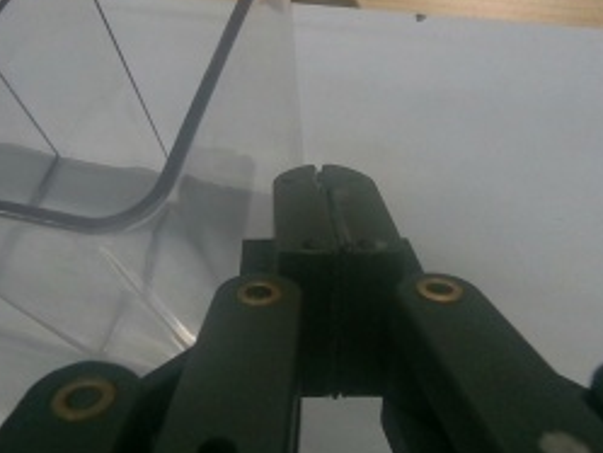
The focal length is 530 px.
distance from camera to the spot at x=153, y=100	18.2 centimetres
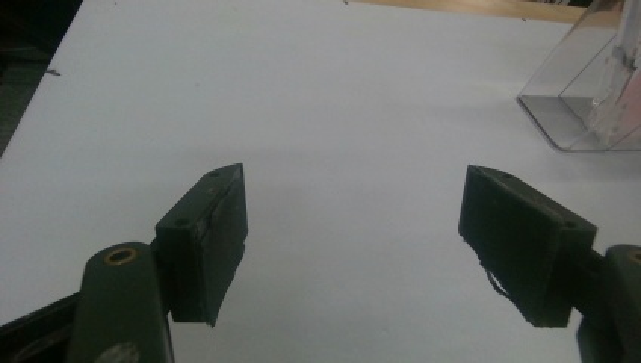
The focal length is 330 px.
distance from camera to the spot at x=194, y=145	17.3 centimetres
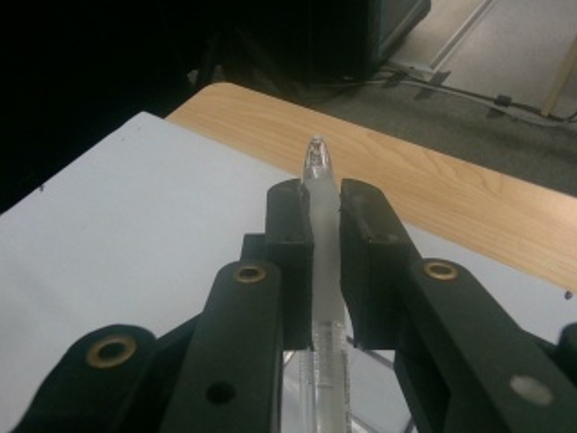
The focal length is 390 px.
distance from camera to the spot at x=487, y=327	5.8 centimetres
